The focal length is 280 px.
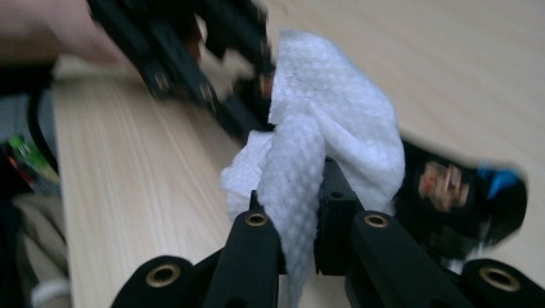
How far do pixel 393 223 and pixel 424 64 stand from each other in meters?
0.234

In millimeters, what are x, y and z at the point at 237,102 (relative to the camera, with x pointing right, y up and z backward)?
(-19, 28, -152)

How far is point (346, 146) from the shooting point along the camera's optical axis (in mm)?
95

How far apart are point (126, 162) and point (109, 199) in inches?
1.22

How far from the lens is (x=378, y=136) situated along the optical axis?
9.5 centimetres

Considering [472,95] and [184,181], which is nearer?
[184,181]

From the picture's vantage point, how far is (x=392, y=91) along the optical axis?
23.1 centimetres

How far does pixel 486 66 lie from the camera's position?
243 mm

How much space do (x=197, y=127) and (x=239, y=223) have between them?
16.5 centimetres

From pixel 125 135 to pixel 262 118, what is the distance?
13.1 centimetres

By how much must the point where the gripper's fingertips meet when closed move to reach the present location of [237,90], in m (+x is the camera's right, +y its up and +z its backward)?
(-0.029, 0.043, -0.048)

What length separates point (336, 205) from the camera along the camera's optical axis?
0.073 meters

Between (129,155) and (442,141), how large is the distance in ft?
0.746

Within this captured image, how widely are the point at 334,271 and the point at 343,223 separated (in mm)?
15

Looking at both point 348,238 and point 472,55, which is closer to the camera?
point 348,238

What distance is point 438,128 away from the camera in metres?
0.203

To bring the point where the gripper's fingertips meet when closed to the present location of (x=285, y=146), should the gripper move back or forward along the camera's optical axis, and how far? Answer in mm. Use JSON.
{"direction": "back", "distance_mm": 27}

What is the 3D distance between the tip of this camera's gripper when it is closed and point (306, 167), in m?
0.029

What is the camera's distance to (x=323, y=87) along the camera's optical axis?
0.101 m

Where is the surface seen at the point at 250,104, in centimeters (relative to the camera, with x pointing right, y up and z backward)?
(-1.2, 2.7, -15.5)

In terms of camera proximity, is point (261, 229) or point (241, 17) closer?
point (261, 229)

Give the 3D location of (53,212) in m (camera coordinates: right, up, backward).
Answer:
(-0.233, -0.063, -0.295)

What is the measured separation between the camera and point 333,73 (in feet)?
0.326

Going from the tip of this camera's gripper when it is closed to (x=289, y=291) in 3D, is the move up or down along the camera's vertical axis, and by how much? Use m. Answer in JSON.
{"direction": "down", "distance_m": 0.029}

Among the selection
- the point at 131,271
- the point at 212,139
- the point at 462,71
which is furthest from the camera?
the point at 462,71

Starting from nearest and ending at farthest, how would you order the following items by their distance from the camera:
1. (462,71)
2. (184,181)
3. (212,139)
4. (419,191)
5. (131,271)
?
(419,191), (131,271), (184,181), (212,139), (462,71)

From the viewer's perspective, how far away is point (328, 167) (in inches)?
3.64
